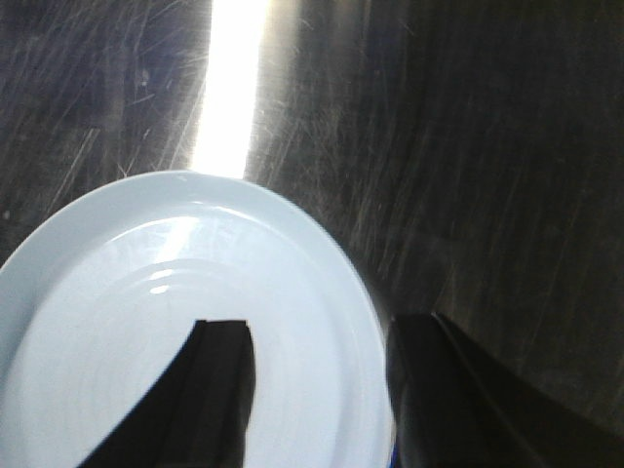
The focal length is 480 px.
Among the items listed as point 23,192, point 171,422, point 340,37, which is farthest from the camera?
point 23,192

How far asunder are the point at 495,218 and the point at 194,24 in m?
0.19

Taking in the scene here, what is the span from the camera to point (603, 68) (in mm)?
206

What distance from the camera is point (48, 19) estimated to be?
1.009ft

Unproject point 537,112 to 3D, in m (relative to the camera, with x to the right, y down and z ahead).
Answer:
(0.095, -0.045, 0.208)

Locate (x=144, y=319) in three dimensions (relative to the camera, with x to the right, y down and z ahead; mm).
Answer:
(-78, 46, 223)

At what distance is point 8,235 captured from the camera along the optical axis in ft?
0.86

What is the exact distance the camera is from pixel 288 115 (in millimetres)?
236

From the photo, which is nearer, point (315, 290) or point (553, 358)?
point (553, 358)

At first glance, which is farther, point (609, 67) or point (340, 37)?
point (340, 37)

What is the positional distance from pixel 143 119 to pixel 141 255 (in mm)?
75

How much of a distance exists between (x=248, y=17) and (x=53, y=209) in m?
0.14

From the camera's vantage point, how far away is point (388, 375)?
10.7 cm

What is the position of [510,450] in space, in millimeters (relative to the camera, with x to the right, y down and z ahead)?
(26, 31, 66)

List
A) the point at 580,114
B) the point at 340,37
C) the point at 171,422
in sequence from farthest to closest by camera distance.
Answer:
the point at 340,37, the point at 580,114, the point at 171,422

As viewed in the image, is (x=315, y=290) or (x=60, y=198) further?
(x=60, y=198)

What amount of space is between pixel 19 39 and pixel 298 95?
203mm

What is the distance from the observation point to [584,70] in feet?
0.68

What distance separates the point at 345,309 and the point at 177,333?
0.08 m

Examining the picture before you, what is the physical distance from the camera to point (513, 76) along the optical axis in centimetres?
21.5

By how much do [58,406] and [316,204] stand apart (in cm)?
15.0

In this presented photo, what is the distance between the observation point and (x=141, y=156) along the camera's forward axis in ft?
0.82

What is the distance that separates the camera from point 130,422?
7.7cm
